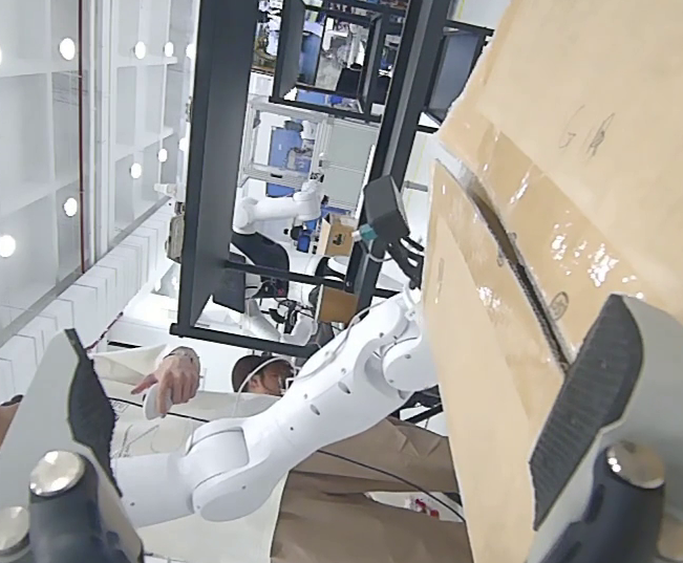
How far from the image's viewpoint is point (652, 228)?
123 millimetres

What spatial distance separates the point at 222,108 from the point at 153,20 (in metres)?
6.015

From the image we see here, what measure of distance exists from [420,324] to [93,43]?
6.032m

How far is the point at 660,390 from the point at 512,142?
6.75 inches

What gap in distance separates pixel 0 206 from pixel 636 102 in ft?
20.309

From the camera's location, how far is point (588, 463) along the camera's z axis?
3.03 inches

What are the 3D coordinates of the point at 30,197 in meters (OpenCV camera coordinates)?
(-3.339, -0.849, 5.500)

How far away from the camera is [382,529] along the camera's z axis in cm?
96.7

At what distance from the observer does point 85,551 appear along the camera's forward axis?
0.223 ft

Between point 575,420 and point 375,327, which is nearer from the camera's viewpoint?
point 575,420

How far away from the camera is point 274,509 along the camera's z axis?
3.105 ft

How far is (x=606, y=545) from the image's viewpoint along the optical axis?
67 millimetres

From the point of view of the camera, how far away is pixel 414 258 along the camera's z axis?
1.726ft

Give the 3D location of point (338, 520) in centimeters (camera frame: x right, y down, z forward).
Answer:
(-0.8, 46.1, 96.1)

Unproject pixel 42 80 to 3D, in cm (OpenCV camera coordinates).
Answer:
(-325.3, -213.8, 550.7)

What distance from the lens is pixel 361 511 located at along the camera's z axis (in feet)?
3.221

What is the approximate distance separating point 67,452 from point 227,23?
0.814m

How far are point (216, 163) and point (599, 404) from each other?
84.1cm

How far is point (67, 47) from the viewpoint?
568.8 cm
